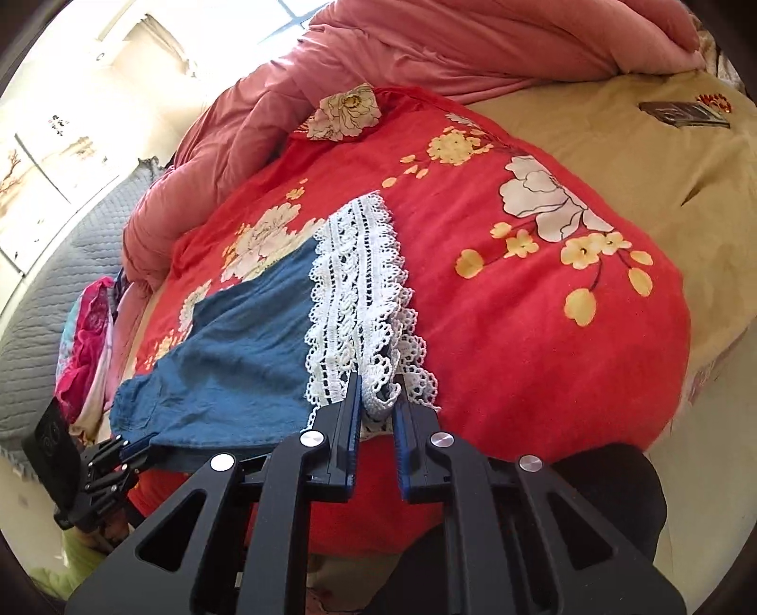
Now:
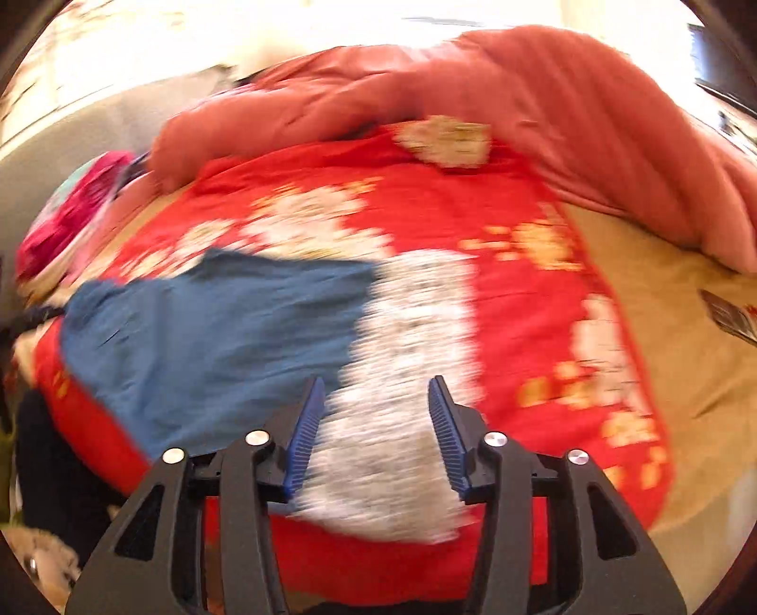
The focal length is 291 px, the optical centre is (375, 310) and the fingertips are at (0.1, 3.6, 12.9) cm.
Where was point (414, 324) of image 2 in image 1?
[345, 257]
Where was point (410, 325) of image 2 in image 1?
[342, 259]
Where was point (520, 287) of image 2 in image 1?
[438, 188]
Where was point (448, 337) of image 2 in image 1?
[372, 252]
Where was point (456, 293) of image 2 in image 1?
[375, 218]
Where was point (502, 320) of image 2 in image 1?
[427, 221]
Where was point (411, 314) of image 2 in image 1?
[342, 250]
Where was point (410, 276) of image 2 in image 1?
[338, 226]
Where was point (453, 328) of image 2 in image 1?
[376, 244]
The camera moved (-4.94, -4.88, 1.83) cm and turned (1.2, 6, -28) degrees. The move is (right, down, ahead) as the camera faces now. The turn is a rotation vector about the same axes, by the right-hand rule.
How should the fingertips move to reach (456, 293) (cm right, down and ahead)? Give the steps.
In image 1: (375, 218)
Lens distortion: small
Without the rotation = (375, 218) rotated by (-1.2, -6, 28) degrees = (387, 228)
Parallax in x = 387 − 456 = -69 px
Pixels from centre = 387 − 375 = 12 px
Depth = (focal length × move right − pixels from centre × move ahead) / parallax = (291 × (-4.94) − 12 × 1.83) / (-69) = (-1437.54 − 21.96) / (-69) = -1459.5 / (-69) = 21.2 cm
Right of the camera ≈ 6.1 cm
Down from the camera ≈ -1.3 cm
Offset = (right, down, depth) − fingertips = (6.1, -1.3, 21.2) − (0.1, 3.6, 12.9) = (6.0, -4.9, 8.3) cm
Would closing now pinch that exact spot? no
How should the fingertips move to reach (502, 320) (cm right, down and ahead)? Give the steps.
In image 1: (427, 221)
Lens distortion: too large to triangulate
Depth ≈ 19.8 cm
Right of the camera ≈ 9.3 cm
Down from the camera ≈ 0.7 cm
Offset = (right, down, depth) − fingertips = (9.3, 0.7, 19.8) − (0.1, 3.6, 12.9) = (9.2, -2.9, 6.9) cm
Would closing now pinch that exact spot? no
